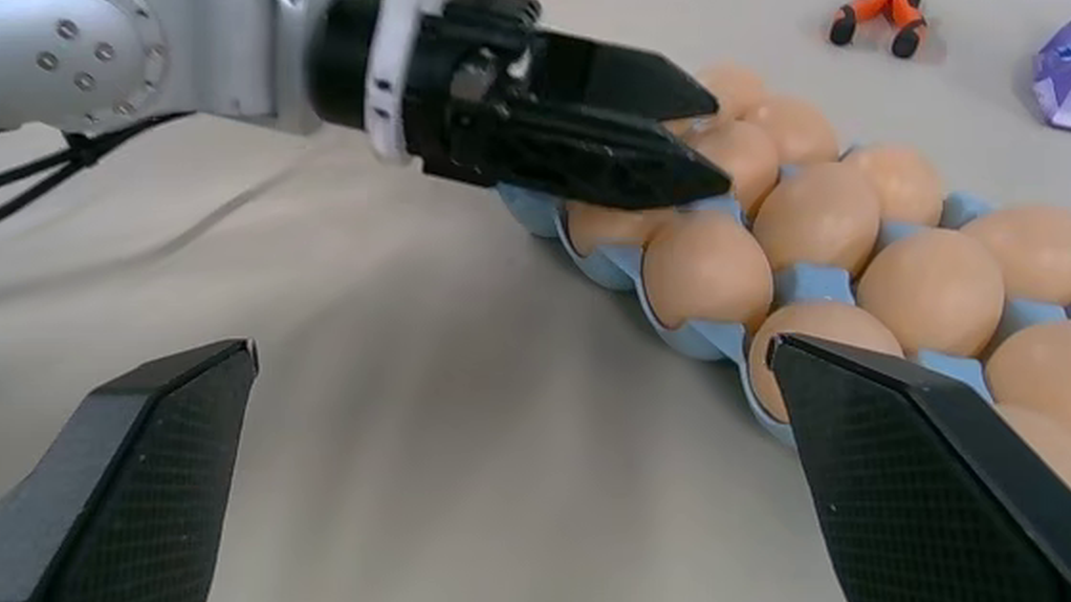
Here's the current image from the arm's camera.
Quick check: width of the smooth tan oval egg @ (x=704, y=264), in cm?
4.0 cm.
